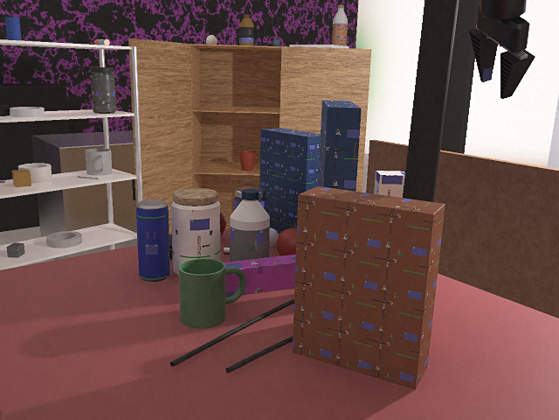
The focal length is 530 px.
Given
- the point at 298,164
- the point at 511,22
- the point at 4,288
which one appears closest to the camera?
the point at 511,22

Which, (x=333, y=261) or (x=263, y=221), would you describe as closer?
(x=333, y=261)

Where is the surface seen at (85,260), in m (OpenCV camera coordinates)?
(-0.366, 0.095, 1.005)

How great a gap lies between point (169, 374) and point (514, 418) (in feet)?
1.287

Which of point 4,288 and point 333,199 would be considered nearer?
point 333,199

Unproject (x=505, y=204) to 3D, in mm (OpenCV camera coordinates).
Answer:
(497, -12, 1174)

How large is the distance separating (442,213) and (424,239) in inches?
1.97

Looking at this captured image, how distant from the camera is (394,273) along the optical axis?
0.606 m

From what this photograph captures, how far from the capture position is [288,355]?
0.691m

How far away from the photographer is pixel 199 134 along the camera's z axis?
8.676ft

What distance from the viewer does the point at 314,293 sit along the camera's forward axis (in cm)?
66.3

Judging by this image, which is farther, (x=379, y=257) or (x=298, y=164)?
(x=298, y=164)

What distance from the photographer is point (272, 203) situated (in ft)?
3.960

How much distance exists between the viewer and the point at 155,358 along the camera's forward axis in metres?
0.676

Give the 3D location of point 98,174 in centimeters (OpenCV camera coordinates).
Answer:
(-63.0, -12.3, 185.5)

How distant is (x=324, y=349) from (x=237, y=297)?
183mm

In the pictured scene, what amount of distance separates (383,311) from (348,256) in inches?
2.95

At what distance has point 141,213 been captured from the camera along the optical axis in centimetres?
88.2

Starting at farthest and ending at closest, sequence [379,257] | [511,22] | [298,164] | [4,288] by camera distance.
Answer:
[298,164]
[4,288]
[511,22]
[379,257]

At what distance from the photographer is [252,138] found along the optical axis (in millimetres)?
2713

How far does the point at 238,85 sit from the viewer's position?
104.08 inches

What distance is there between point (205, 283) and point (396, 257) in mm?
276

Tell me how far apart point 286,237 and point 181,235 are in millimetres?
202
